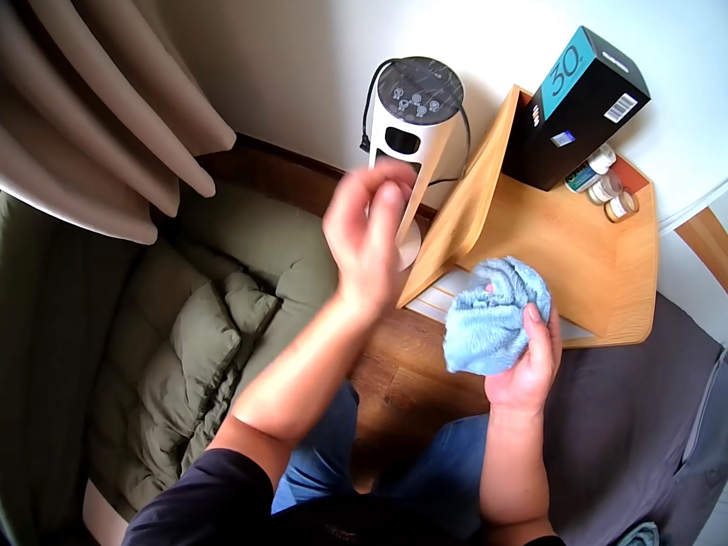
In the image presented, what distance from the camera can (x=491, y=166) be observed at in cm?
32.4

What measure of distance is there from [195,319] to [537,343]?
66.9 cm

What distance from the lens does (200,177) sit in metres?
0.540

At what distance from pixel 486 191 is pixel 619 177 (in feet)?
1.078

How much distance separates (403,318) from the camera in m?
0.847

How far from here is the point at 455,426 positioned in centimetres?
52.0

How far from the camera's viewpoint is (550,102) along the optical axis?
27.5cm

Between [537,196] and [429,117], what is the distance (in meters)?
0.223

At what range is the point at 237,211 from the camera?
2.493ft

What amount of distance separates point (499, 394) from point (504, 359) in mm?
52

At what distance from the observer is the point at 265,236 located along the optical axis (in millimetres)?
717

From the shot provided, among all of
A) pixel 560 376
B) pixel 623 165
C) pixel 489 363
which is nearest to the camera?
pixel 489 363

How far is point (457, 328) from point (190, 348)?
597mm

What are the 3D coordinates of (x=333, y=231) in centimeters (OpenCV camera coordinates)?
(-2.6, -3.5, 25.2)

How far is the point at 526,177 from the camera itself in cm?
40.3

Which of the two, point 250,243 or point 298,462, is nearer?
point 298,462

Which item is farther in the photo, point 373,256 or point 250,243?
point 250,243

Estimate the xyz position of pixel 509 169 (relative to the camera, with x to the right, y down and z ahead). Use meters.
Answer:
(0.222, -0.158, 0.407)

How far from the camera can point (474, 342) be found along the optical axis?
265 mm

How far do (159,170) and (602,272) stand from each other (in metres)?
0.906

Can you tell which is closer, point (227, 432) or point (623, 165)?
point (227, 432)

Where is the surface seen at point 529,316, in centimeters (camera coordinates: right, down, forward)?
(15.3, 4.2, 24.9)

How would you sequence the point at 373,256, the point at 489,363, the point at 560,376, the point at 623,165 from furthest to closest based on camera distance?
the point at 560,376
the point at 623,165
the point at 489,363
the point at 373,256
